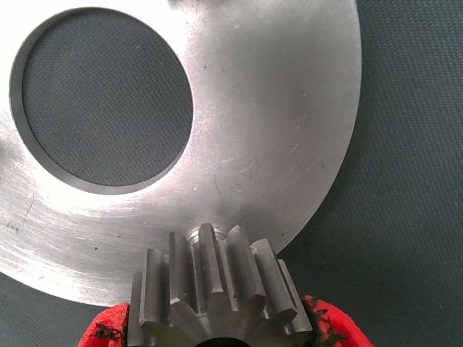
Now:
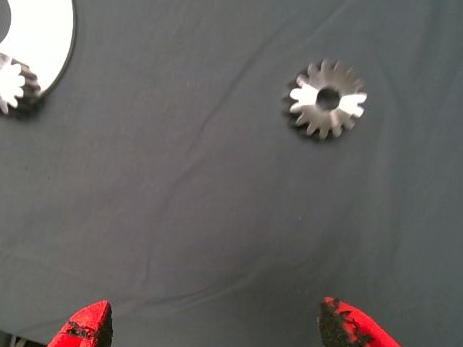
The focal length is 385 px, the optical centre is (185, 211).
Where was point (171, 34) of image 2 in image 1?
out of view
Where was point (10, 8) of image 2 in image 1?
[186, 86]
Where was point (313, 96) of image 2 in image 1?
out of view
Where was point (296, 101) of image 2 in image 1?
out of view
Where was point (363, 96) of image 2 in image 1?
out of view
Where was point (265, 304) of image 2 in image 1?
out of view
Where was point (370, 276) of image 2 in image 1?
out of view
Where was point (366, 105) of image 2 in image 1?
out of view
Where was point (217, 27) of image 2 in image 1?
out of view
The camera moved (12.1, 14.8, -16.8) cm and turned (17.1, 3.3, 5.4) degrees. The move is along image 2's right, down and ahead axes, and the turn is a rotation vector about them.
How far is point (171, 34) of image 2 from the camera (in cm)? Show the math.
Same point in image 1: out of view, so can't triangulate
Depth by eye ≈ 28.7 cm
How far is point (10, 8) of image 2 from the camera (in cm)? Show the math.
Same point in image 1: (186, 86)
Lens distortion: small
Without the rotation = (186, 86) rotated by (-17.1, -3.3, -5.4) degrees = (158, 206)
Shift in y = 206 - 8 = 198 px
Pixels from centre = 206 - 211 = -5 px
Depth = (focal length * move down - pixels from centre * move ahead) / shift = (385 * 14.8 - (-5) * (-16.8)) / 198 = (5698 - 84) / 198 = 5614 / 198 = 28.4 cm
